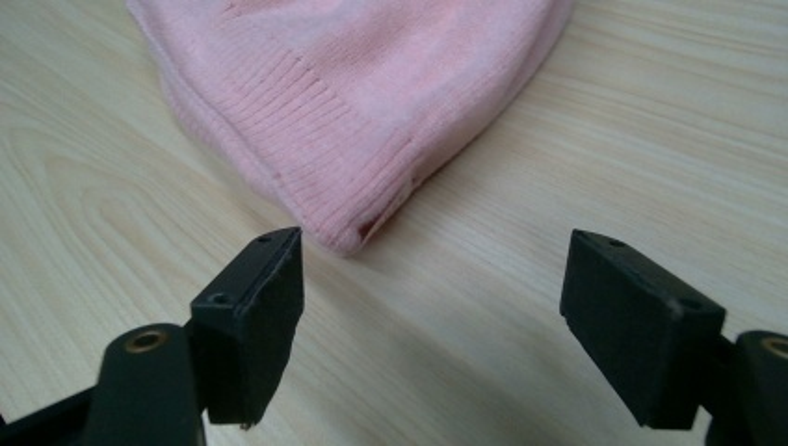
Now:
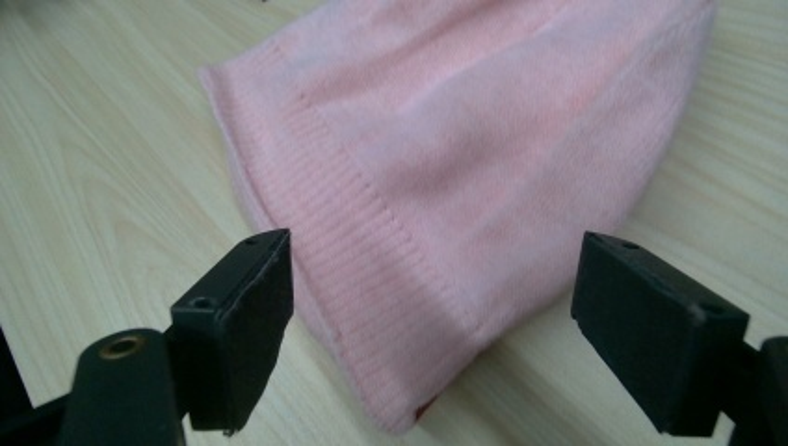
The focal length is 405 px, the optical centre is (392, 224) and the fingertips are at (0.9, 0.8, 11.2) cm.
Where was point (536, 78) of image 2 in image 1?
out of view
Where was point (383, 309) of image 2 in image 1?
[321, 152]
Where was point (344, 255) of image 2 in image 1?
[282, 123]
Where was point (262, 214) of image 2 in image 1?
[199, 100]
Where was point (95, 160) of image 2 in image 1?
[22, 111]
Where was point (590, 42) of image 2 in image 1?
out of view
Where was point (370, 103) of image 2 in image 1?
[299, 9]
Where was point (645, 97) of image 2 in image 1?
out of view
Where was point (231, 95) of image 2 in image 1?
[162, 21]
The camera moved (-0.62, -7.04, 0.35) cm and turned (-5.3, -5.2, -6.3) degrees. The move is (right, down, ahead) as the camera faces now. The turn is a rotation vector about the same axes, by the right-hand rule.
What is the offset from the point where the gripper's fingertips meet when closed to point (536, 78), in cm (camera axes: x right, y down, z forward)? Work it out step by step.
Match in image 1: out of view, so can't triangulate
Estimated depth: about 16.1 cm
Right of the camera = (x - centre x) * depth / focal length = (536 - 392) * 16.1 / 405 = 5.7 cm
Down from the camera = (y - centre y) * depth / focal length = (78 - 224) * 16.1 / 405 = -5.8 cm
Offset = (right, down, depth) - fingertips = (5.7, -5.8, 16.1) - (0.9, 0.8, 11.2) = (4.8, -6.6, 4.9) cm
Between the fingers? no
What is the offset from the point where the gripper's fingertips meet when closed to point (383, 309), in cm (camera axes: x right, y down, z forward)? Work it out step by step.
Match in image 1: (321, 152)
Lens distortion: small
With the camera's turn undone = (321, 152) rotated by (5.3, 5.2, 6.3) degrees = (368, 108)
Disparity in y = 108 - 309 = -201 px
Pixels from centre = 108 - 224 = -116 px
Depth = (focal length * move down - pixels from centre * move ahead) / disparity = (405 * (-7.04) - (-116) * 0.35) / (-201) = (-2851.2 - (-40.6)) / (-201) = -2810.6 / (-201) = 14.0 cm
Right of the camera = (x - centre x) * depth / focal length = (383 - 392) * 14.0 / 405 = -0.3 cm
Down from the camera = (y - centre y) * depth / focal length = (309 - 224) * 14.0 / 405 = 2.9 cm
Offset = (right, down, depth) - fingertips = (-0.3, 2.9, 14.0) - (0.9, 0.8, 11.2) = (-1.2, 2.1, 2.8) cm
Between the fingers? no
